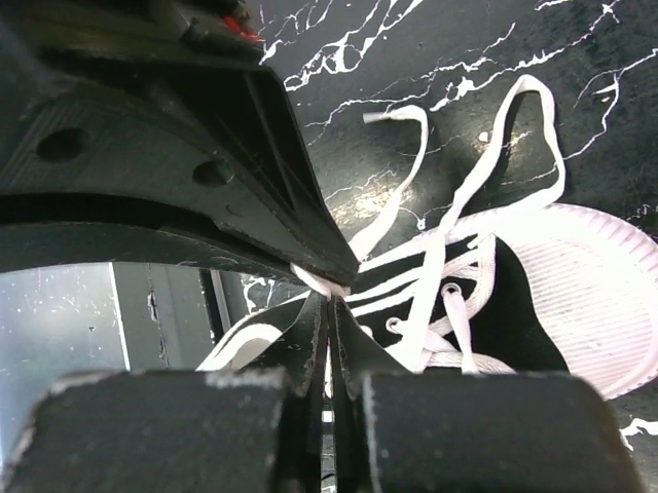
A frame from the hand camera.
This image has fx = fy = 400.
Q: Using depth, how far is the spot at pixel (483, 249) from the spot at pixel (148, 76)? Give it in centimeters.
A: approx. 14.7 centimeters
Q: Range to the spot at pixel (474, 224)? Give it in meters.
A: approx. 0.186 meters
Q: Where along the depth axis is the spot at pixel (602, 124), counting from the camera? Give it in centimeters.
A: approx. 18.7 centimeters
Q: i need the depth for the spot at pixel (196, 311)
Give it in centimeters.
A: approx. 33.5 centimeters
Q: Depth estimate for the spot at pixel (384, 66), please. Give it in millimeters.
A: approx. 248 millimeters
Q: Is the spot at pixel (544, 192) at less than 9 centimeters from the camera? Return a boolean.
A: false
